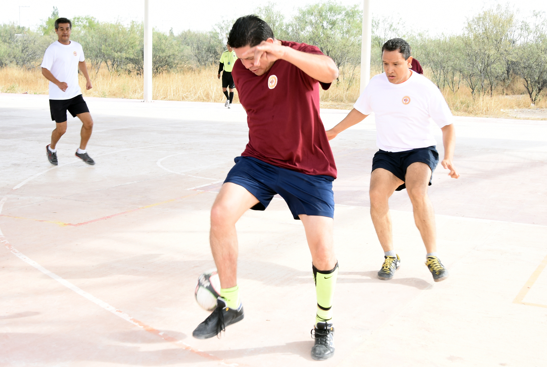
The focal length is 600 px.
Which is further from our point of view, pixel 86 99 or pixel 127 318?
pixel 86 99

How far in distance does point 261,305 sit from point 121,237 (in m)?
1.89

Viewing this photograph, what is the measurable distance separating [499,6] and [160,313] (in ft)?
69.8

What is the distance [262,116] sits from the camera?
331 centimetres

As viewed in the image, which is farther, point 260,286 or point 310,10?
point 310,10

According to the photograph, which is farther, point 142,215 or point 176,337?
point 142,215

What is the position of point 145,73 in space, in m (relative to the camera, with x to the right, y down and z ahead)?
(-4.47, -3.85, 21.13)

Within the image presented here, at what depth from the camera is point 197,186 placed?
7311 mm

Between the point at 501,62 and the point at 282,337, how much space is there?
68.1 ft

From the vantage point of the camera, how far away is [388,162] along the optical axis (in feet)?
14.7

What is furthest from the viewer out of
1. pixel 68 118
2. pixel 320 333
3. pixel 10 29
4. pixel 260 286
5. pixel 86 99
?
pixel 10 29

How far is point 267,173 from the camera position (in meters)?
3.36

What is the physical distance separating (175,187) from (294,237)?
2425mm

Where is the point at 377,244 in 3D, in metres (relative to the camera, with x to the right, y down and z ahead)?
(0.88, 0.51, 5.10)

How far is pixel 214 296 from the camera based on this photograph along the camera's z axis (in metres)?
3.20

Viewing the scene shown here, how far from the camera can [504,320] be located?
349cm

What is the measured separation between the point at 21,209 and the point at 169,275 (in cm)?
261

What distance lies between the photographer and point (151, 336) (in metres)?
3.27

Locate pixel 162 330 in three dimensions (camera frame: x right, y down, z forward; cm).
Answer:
(-61, 82, 334)

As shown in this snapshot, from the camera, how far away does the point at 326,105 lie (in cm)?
2187

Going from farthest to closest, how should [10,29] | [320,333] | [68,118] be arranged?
1. [10,29]
2. [68,118]
3. [320,333]

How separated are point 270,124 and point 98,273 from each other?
1.84m

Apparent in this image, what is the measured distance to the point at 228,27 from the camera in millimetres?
31735
